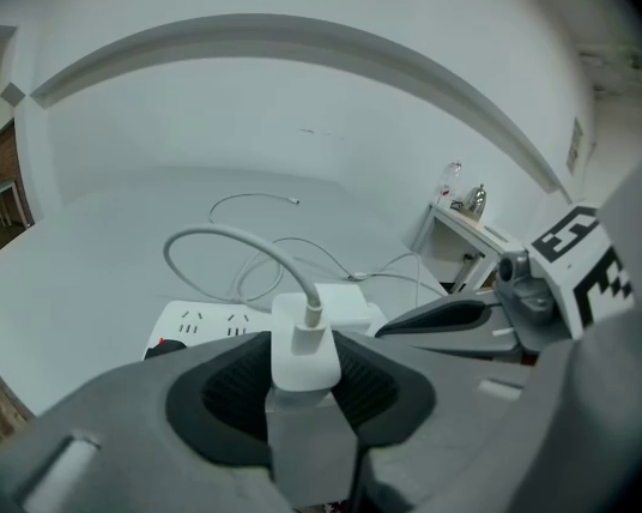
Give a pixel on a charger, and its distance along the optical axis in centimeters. 303,356, 9.4 centimetres
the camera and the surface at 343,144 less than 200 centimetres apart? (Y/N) Y
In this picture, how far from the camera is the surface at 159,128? ~62.3 centimetres
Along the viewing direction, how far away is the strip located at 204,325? ~12.8 centimetres
